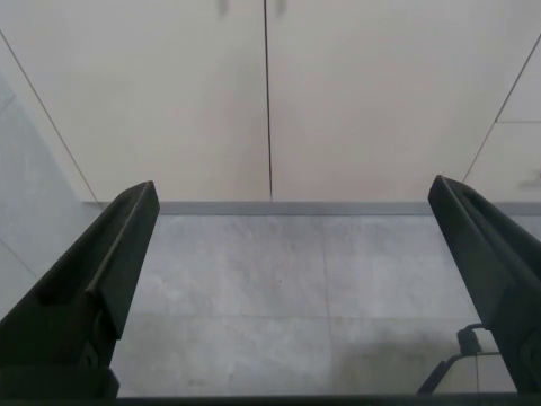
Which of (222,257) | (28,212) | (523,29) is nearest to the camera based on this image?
(523,29)

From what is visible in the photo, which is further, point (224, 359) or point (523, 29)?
point (224, 359)

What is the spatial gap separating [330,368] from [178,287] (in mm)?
398

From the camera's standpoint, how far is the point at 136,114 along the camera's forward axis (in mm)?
696

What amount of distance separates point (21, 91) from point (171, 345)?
0.582 m

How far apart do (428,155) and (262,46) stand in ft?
1.356

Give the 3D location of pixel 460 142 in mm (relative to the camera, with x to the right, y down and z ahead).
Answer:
(384, -121, 734)

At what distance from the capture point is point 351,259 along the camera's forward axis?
918mm

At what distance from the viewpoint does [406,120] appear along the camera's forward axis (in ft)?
2.276

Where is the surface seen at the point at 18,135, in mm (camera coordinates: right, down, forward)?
(-470, -125, 676)

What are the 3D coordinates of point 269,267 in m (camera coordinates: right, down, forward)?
(0.000, 0.163, 0.914)

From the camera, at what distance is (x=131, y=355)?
0.777m

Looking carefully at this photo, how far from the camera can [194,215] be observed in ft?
3.375

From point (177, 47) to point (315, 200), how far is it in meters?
0.455

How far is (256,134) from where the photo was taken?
2.390 feet

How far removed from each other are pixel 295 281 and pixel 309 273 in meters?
0.040

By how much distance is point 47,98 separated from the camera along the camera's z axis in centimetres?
67.2

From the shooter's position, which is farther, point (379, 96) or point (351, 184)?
point (351, 184)

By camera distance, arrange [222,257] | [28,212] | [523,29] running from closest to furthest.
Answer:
1. [523,29]
2. [28,212]
3. [222,257]

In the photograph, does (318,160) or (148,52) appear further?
(318,160)

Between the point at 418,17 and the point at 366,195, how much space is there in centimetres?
40.7

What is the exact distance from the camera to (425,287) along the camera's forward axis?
2.821ft

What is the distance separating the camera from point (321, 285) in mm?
874
